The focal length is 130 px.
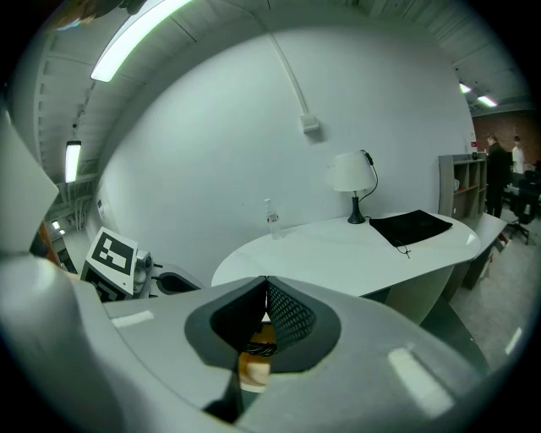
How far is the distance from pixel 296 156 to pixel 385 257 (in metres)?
0.633

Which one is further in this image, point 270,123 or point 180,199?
point 180,199

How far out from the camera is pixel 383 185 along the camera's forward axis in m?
0.612

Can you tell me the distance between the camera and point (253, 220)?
842 millimetres

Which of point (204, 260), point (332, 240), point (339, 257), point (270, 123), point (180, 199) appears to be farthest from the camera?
point (204, 260)

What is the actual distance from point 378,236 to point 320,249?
0.260 metres

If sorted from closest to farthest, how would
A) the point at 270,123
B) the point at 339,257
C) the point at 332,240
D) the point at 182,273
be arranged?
1. the point at 182,273
2. the point at 339,257
3. the point at 332,240
4. the point at 270,123

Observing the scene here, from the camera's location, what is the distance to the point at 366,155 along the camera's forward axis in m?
0.462

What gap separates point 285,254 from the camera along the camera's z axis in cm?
54.2

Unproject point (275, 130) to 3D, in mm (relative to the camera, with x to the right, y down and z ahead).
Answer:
(35, -487, 659)

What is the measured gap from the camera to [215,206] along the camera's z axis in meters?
0.869

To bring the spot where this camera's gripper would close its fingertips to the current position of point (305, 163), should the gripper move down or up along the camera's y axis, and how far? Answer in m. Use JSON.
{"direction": "up", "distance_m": 0.345}

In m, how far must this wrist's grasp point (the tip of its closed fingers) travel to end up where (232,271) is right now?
0.480

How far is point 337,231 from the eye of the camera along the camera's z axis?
1.945 ft

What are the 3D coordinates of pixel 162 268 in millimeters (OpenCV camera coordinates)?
(-179, 90, 170)

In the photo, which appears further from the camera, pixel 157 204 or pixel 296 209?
pixel 157 204

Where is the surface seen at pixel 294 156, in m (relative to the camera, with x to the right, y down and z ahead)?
(0.145, -0.336, 0.682)

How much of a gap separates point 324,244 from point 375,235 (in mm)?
232

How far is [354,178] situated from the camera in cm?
48.6

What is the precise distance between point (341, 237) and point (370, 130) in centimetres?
64.7

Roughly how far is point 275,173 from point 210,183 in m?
0.447

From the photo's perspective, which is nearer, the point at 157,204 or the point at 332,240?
the point at 332,240

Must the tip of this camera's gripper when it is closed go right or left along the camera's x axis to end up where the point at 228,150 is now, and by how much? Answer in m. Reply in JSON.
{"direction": "left", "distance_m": 0.249}

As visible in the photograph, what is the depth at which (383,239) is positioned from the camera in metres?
0.409

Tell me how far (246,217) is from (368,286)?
737mm

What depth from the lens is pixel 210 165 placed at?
0.789m

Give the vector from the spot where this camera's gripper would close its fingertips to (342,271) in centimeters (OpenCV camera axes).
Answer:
(24.1, 12.5, 24.9)
